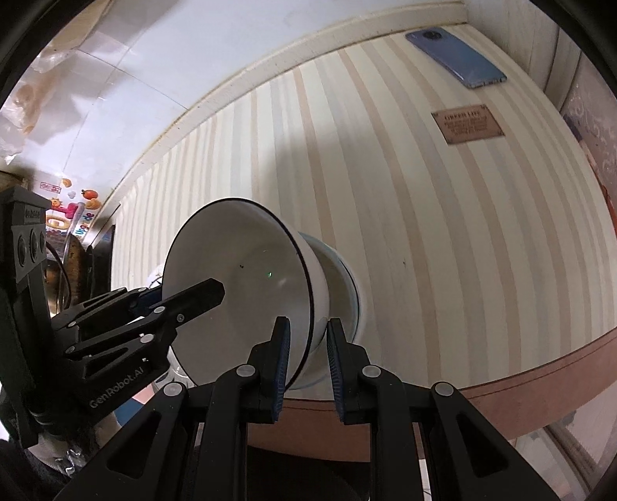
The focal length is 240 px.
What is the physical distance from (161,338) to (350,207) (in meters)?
0.19

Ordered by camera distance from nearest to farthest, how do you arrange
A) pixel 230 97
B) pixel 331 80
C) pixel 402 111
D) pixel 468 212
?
pixel 468 212
pixel 402 111
pixel 331 80
pixel 230 97

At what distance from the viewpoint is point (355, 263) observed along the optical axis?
8.53 inches

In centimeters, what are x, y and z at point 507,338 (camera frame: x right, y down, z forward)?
(16.8, 7.1, 14.0)

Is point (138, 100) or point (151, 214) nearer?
point (138, 100)

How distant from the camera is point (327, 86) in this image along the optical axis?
10.76 inches

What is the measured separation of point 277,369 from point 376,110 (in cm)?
27.2

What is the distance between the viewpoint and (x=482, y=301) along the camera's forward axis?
158 millimetres

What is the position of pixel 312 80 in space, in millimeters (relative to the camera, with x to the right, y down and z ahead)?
(6, -249, 288)

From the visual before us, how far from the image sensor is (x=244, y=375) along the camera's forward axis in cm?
7.0

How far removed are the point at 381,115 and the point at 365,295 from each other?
196 millimetres

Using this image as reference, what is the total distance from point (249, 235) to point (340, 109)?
0.21 meters

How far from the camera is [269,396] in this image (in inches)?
2.56

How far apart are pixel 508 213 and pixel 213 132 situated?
0.44 meters

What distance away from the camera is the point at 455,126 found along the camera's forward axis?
0.625 feet

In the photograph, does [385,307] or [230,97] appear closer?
[385,307]

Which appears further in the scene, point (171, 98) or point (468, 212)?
point (171, 98)

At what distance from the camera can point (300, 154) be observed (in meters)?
0.27

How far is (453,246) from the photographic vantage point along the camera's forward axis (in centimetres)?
17.8

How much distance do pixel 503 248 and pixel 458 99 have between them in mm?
171

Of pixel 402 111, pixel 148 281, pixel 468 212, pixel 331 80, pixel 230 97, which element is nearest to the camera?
pixel 468 212

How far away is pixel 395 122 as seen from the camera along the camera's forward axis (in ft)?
0.73

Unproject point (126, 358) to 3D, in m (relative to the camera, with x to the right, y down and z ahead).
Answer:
(-0.072, 0.042, 0.068)
